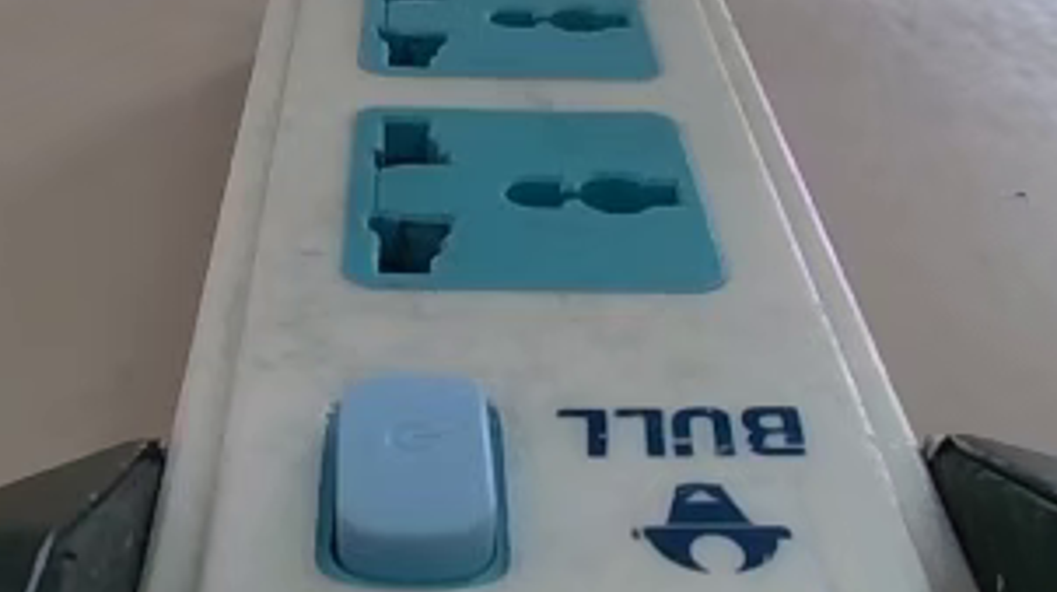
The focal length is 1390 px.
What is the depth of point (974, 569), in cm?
9.2
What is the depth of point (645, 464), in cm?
9.7
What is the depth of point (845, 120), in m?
0.22
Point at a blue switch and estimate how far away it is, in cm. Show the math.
Location: (418, 492)
Endpoints: (327, 478), (498, 478)
Size in pixels = 498 - 327 = 171 px
Physical size ~ 1.1 cm
Distance = focal length * physical size / size in pixels = 1390 * 1.1 / 171 = 8.9 cm
